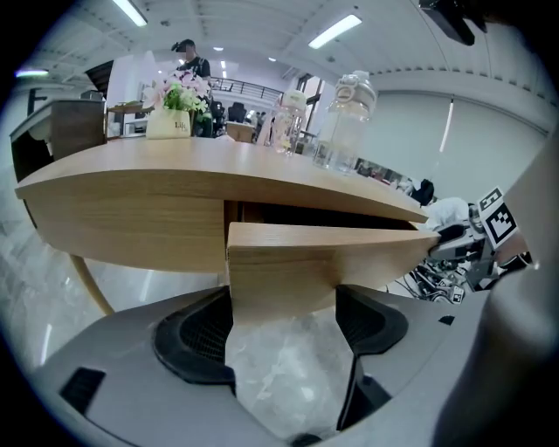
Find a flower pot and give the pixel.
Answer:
(171, 109)

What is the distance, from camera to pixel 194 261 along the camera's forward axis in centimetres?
12.4

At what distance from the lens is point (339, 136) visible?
0.180 meters

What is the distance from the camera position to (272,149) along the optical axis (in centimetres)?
33.9

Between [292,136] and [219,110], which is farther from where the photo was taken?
[219,110]

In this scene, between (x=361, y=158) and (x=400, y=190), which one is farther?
(x=361, y=158)

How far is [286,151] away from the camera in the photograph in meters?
0.350

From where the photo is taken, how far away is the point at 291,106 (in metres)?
0.286

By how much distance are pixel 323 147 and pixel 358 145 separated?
6.2 centimetres

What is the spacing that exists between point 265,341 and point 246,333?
6.4 centimetres

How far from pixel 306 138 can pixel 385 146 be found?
271.4 cm

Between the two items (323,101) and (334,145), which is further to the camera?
(323,101)

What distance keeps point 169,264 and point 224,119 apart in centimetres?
449.2

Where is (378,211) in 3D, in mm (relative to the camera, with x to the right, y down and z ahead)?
(91, -10, 110)

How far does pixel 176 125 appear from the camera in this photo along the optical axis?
0.772 feet

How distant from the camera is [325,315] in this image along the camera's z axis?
0.425 m

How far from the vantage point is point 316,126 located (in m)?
3.785

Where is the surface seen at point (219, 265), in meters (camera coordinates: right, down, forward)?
(-0.071, 0.049, 0.136)
